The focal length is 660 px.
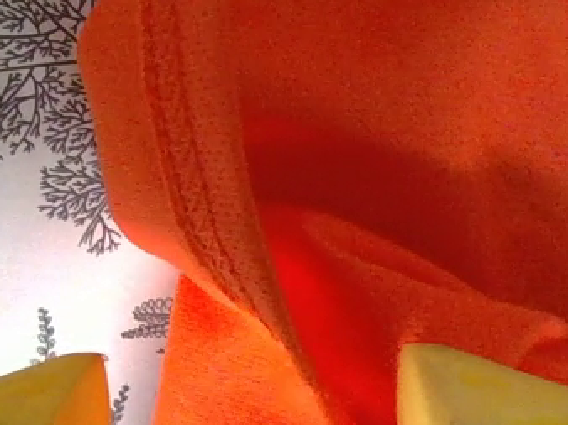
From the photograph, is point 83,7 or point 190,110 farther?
point 83,7

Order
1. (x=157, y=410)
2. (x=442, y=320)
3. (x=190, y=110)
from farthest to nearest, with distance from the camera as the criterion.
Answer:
(x=157, y=410) > (x=442, y=320) > (x=190, y=110)

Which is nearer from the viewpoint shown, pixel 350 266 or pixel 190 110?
pixel 190 110

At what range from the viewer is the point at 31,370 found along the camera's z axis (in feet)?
0.28

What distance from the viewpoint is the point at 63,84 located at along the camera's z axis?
0.13 meters

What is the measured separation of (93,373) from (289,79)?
7.4cm

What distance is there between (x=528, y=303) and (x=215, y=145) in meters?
0.11

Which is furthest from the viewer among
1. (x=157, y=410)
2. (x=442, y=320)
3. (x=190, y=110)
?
(x=157, y=410)

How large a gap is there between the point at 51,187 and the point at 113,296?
0.095ft

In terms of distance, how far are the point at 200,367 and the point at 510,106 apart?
91 millimetres

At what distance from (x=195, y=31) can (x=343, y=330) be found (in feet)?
0.20

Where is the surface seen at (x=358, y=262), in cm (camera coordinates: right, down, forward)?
(1.3, 0.9, 12.3)

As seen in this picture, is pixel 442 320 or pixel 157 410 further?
pixel 157 410

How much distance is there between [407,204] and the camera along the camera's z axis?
150 mm

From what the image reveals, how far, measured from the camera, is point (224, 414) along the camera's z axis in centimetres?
12.8

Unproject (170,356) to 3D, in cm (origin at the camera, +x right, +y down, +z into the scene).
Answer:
(-2.3, 2.9, 13.6)

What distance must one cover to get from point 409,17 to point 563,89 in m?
0.04

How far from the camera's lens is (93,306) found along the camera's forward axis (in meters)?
0.14

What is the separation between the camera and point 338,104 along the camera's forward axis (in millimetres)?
141

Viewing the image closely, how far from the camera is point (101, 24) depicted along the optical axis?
9.6 cm

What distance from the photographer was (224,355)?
0.13 metres

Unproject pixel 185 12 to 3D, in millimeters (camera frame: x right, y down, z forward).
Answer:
(-13, -26, 82)

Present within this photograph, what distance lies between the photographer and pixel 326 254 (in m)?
0.12
